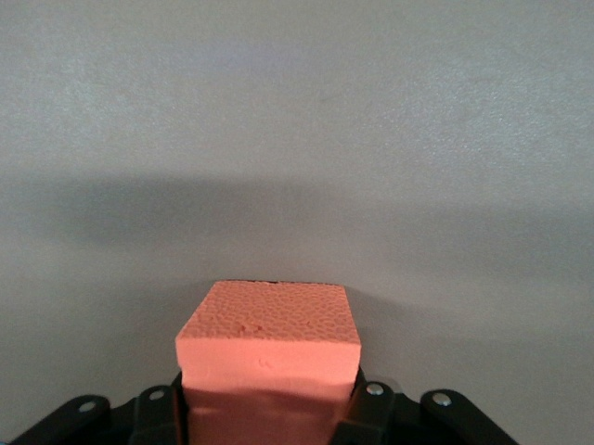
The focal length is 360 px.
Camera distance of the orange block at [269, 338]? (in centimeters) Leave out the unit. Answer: 11.5
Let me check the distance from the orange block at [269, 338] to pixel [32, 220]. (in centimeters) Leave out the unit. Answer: 14.3
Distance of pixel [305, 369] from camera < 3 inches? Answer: no
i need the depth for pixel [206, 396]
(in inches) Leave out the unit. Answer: 4.6
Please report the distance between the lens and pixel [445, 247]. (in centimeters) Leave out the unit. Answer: 16.5
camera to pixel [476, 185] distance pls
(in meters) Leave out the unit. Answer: 0.159
